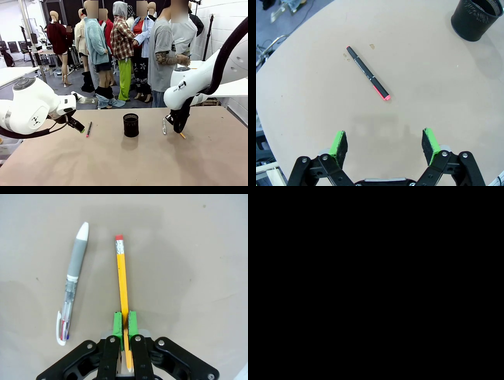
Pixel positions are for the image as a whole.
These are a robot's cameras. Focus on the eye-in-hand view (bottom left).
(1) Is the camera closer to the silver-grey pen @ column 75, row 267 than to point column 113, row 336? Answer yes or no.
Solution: no
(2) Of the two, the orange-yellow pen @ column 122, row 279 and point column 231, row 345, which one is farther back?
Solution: point column 231, row 345
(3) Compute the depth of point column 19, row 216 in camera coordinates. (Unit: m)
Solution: about 0.106 m
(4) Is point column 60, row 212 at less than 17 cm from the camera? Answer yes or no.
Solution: yes
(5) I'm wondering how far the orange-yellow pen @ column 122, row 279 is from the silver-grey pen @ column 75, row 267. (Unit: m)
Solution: about 0.046 m
